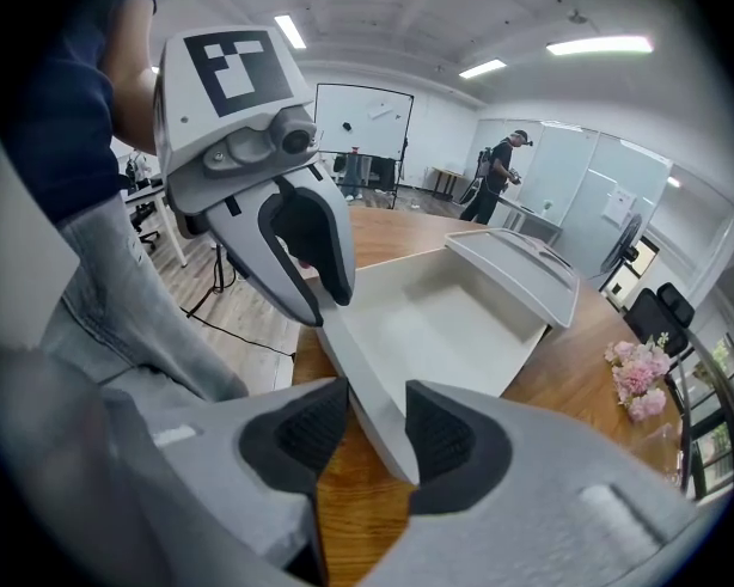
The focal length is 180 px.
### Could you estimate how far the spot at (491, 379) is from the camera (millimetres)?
Approx. 162 mm.

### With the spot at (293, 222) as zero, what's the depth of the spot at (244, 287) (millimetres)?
Approx. 1137 mm.

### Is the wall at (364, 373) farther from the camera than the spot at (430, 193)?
Nope.

